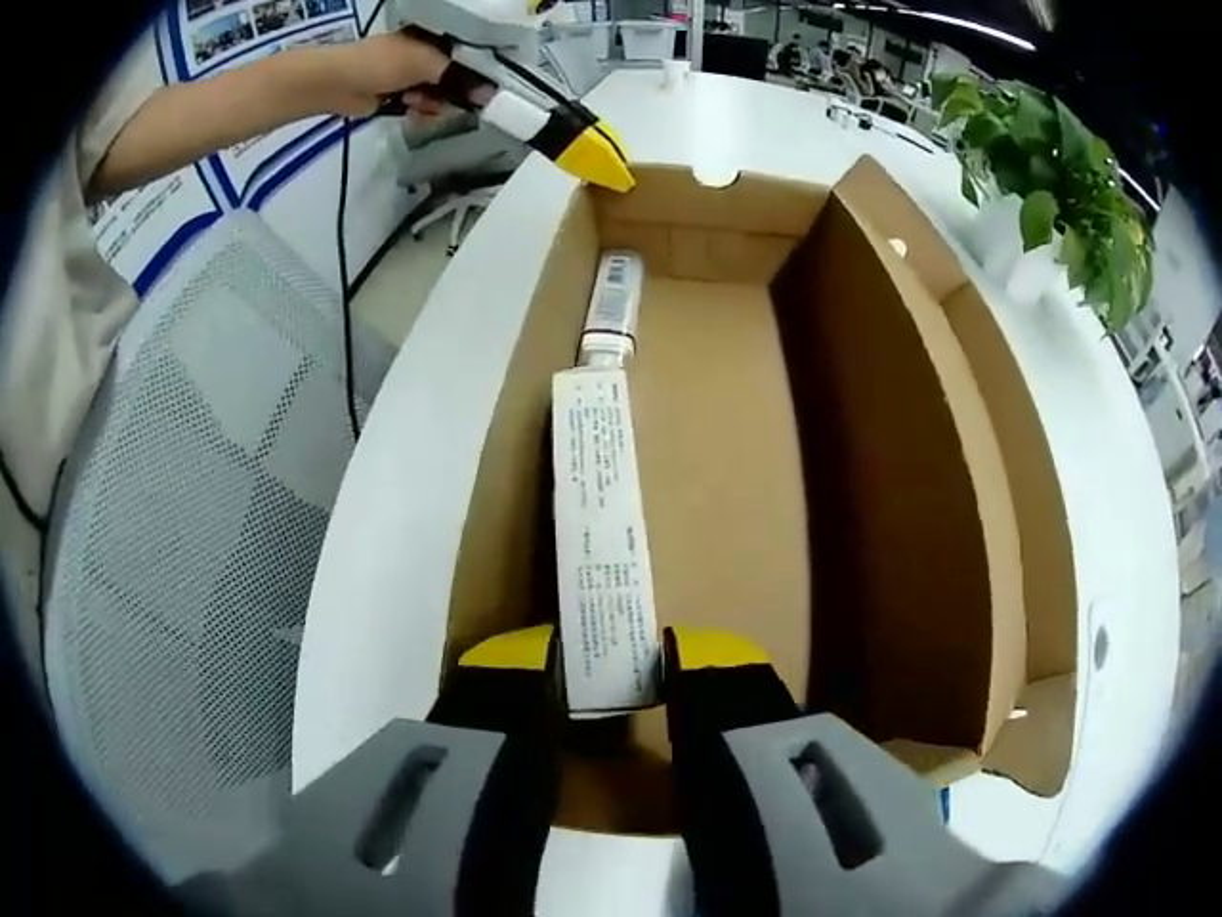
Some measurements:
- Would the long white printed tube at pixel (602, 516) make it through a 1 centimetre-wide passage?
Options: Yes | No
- No
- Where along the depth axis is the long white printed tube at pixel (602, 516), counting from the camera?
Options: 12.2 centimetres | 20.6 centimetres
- 12.2 centimetres
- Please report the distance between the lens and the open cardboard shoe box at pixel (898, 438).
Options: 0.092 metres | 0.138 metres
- 0.138 metres
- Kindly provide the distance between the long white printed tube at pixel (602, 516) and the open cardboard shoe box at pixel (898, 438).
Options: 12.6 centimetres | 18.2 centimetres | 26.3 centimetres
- 12.6 centimetres
